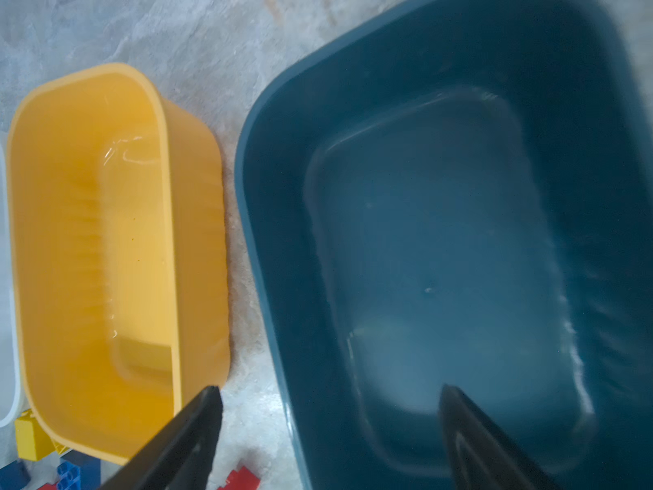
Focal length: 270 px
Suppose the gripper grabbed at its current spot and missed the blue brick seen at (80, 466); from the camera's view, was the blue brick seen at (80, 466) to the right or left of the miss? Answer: Left.
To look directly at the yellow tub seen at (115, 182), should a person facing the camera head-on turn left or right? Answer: Right.
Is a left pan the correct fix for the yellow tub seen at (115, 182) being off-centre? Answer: Yes.
